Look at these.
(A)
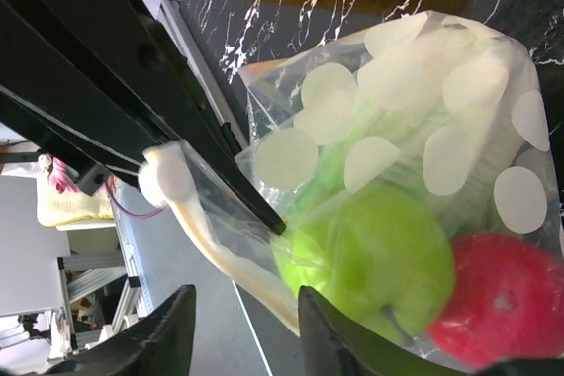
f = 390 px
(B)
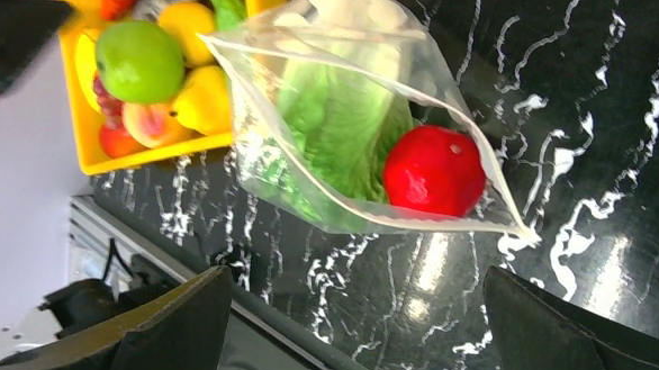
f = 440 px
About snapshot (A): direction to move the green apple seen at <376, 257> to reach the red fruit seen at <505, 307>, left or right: right
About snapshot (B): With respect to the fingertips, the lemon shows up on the left side of the frame.
